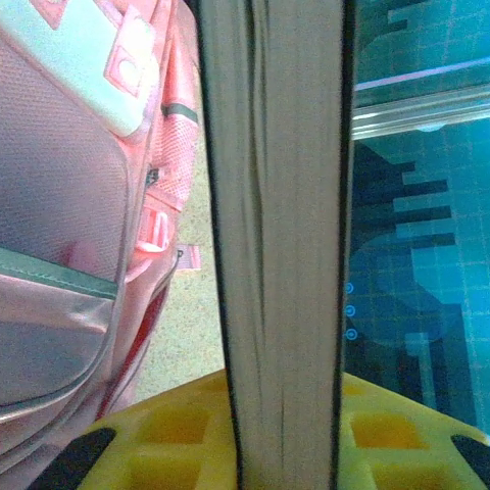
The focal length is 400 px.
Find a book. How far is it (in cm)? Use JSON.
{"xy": [275, 56], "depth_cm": 4.9}
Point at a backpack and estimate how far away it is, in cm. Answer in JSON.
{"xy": [74, 111], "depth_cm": 18.4}
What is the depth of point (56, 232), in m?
0.166
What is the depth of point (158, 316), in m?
0.271
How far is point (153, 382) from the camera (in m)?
0.331
